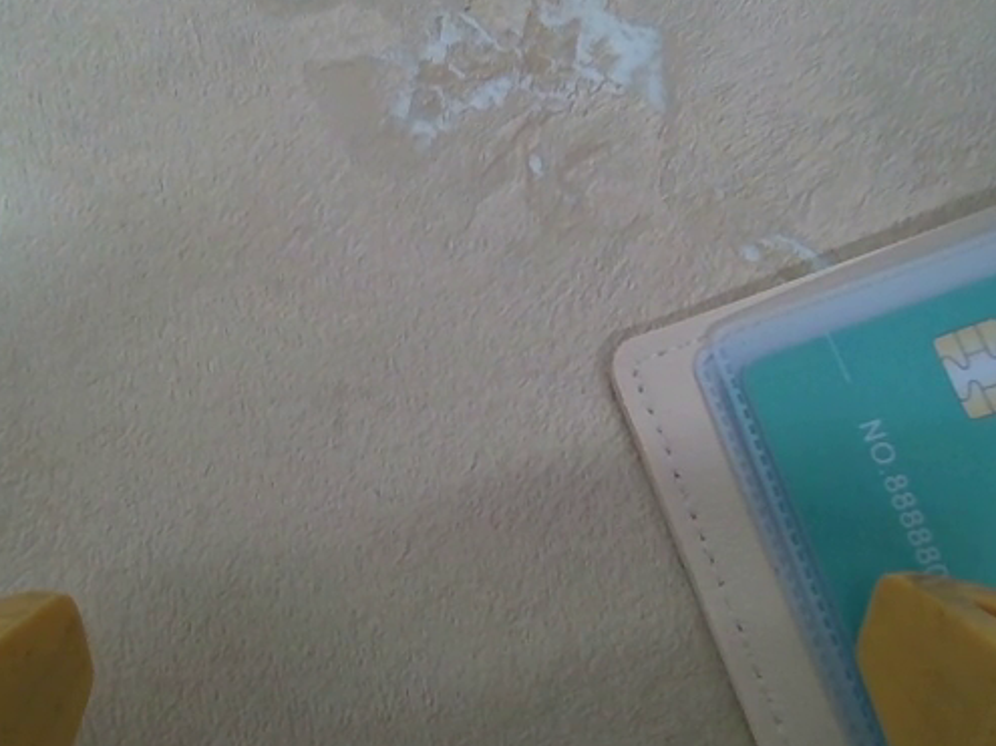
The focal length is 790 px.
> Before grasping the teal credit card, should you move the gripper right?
Yes.
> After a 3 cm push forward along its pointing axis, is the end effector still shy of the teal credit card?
No.
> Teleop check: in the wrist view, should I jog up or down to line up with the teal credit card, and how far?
Looks like 1.7 cm up.
